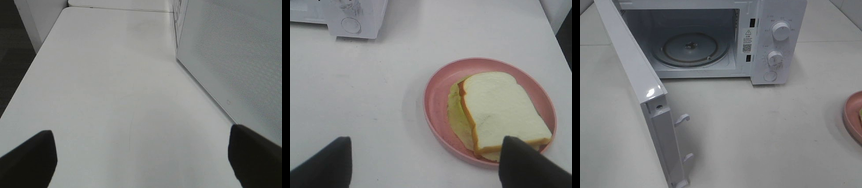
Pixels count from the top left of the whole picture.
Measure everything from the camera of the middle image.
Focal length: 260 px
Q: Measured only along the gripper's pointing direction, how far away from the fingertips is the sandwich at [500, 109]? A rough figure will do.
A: 9 inches
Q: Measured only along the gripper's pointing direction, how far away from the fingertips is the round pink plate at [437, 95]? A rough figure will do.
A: 12 inches
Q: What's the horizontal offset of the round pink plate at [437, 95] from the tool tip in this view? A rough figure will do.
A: Right by 1 inch
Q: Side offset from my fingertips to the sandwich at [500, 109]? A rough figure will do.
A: Right by 4 inches
